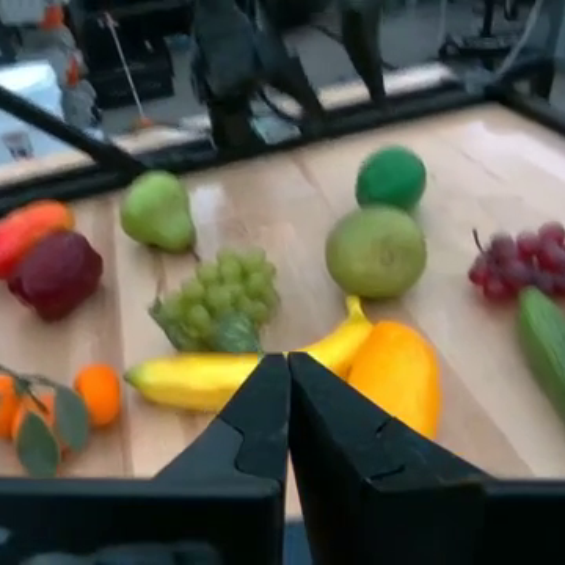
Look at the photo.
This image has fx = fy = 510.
Question: After a horizontal flip of the picture, would the green round fruit at (x=377, y=250) sit further to the left or right than the banana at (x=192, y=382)?
Answer: Left

Question: If the banana were shoved straight away from the green round fruit at (x=377, y=250), which way would it slide in the camera's view, left or right?
Answer: Left

Question: Which is safer from a crop that removes the top part of the photo, the banana or the green round fruit at (x=377, y=250)?
Answer: The banana

